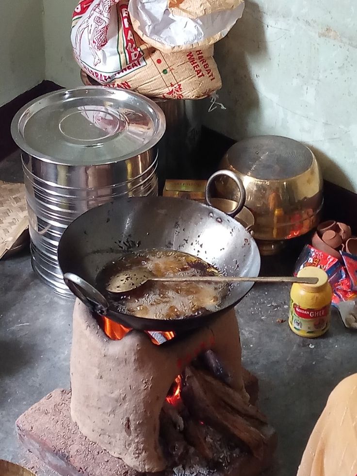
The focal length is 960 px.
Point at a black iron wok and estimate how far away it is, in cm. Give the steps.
Position in the image: (157, 234)
Edge pixels: (58, 250), (257, 249)
Apparent size = √((257 − 58)² + (250 − 249)²) = 199 px
True size ≈ 40.4 cm
Distance from the camera = focal length × true size ÷ apparent size = 960 × 40.4 ÷ 199 = 194.9 cm
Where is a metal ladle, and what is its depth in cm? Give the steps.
Position in the image: (145, 276)
Edge pixels: (109, 282), (317, 278)
Apparent size = √((317 − 109)² + (282 − 278)²) = 208 px
True size ≈ 40.1 cm
Distance from the camera = focal length × true size ÷ apparent size = 960 × 40.1 ÷ 208 = 185.1 cm
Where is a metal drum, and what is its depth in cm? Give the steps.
Position in the image: (83, 160)
Edge pixels: (33, 268), (125, 90)
Apparent size = √((125 − 33)² + (268 − 90)²) = 200 px
True size ≈ 49.4 cm
Distance from the camera = focal length × true size ÷ apparent size = 960 × 49.4 ÷ 200 = 237.1 cm
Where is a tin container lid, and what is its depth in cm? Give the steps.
Position in the image: (88, 126)
Edge pixels: (11, 129), (165, 122)
Apparent size = √((165 − 11)² + (129 − 122)²) = 154 px
True size ≈ 38.7 cm
Distance from the camera = focal length × true size ÷ apparent size = 960 × 38.7 ÷ 154 = 241.2 cm
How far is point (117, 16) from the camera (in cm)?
251.7
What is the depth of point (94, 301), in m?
1.717
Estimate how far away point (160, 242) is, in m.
1.991
